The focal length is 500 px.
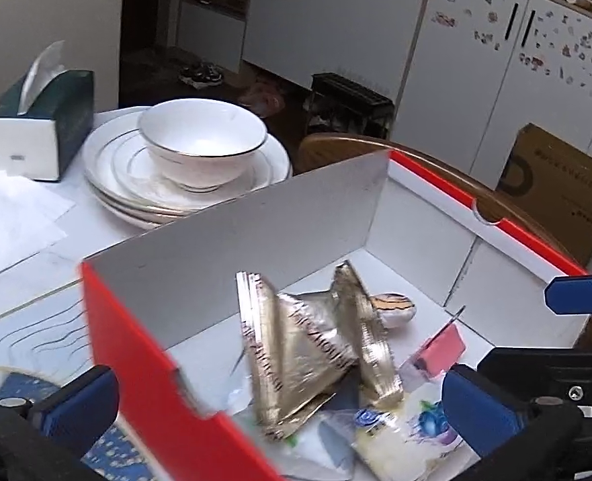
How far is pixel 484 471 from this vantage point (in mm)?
70

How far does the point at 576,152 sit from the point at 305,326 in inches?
65.01

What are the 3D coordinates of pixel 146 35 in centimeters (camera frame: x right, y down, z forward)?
(-95.2, -132.3, 296.6)

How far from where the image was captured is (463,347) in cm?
37.0

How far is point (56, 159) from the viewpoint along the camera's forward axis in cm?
46.6

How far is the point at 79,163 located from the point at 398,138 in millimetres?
1816

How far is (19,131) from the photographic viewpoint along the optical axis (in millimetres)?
441

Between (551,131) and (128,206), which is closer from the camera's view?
(128,206)

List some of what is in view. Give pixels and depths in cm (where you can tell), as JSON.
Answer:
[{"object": "red-and-white cardboard box", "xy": [153, 360], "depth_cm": 21.7}, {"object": "blueberry sachet", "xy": [412, 434], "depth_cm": 26.8}, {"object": "small painted pebble", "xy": [393, 306]}, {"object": "green tissue box", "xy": [39, 132], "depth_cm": 44.4}, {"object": "pink binder clip", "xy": [442, 350], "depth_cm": 35.3}, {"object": "white bowl", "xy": [203, 145]}]

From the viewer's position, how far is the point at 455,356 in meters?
0.361

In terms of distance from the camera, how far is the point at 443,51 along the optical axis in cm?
185.9

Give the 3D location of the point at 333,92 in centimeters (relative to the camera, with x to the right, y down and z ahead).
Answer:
(16.7, -65.0, 215.0)

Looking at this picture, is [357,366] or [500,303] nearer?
[357,366]

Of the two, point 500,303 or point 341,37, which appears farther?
point 341,37

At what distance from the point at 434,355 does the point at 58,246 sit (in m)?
0.323

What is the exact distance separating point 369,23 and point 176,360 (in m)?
2.025

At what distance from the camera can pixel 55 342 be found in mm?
331

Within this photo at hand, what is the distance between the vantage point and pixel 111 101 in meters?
1.352
